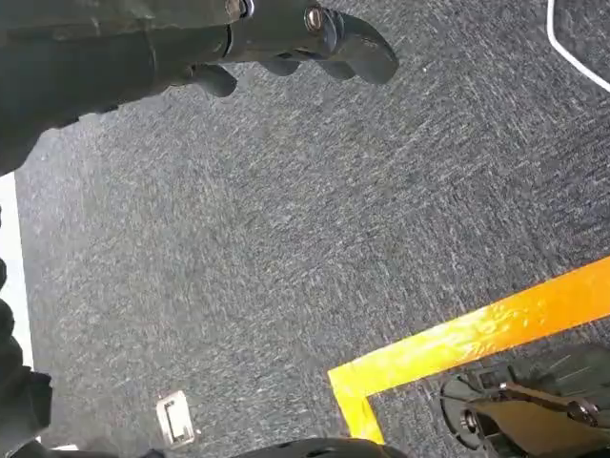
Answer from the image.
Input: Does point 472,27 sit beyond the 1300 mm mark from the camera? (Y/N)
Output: N
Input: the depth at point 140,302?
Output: 1106 mm
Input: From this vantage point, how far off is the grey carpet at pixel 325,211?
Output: 712 mm
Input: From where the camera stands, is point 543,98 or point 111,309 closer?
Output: point 543,98
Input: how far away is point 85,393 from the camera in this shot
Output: 1304 mm
